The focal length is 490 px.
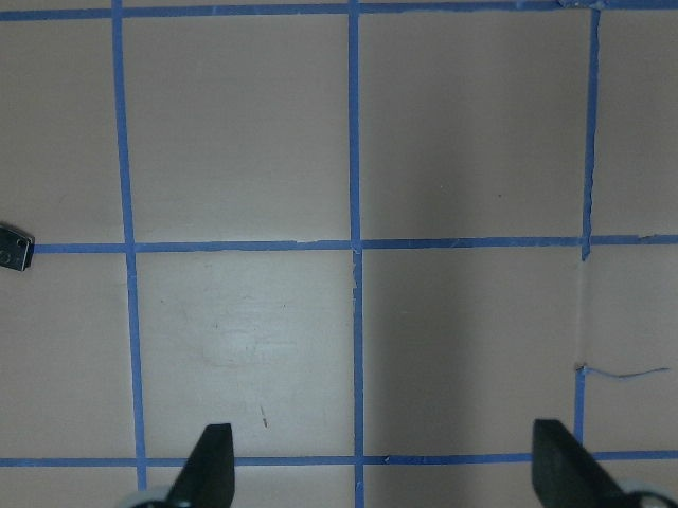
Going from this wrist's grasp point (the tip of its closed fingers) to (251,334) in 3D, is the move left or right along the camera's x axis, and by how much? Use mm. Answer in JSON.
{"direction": "left", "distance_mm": 110}

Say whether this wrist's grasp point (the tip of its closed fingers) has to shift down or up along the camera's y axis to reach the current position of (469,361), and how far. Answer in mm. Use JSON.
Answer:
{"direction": "down", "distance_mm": 57}

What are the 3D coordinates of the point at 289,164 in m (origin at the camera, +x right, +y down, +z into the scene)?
(-0.054, -0.095, 0.512)

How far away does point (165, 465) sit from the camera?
547mm

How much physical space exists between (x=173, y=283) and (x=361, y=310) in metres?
0.204

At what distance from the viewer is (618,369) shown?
53.3 cm

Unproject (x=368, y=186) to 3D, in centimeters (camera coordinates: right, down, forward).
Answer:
(2.8, -7.3, 51.4)

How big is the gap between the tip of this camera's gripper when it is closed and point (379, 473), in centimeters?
42.9

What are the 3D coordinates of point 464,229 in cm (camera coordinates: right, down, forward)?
(12.9, -2.8, 51.8)

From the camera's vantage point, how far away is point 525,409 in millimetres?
538

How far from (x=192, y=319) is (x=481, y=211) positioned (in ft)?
1.079

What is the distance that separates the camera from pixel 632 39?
19.58 inches

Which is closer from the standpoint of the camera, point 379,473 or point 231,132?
point 231,132

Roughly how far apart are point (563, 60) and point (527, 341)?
294 millimetres

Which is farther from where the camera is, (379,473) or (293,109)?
(379,473)

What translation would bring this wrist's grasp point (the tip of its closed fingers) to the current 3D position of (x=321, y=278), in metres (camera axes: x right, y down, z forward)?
(-0.034, -0.033, 0.364)

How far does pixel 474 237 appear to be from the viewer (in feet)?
1.703

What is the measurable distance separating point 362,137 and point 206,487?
1.425ft

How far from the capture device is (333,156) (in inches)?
20.13

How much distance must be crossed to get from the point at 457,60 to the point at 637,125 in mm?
198

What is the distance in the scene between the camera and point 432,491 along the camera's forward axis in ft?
1.799

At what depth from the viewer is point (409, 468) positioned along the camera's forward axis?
21.48 inches

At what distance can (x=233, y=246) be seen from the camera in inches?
20.53

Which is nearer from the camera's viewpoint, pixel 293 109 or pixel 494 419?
pixel 293 109

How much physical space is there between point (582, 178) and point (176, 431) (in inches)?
20.24
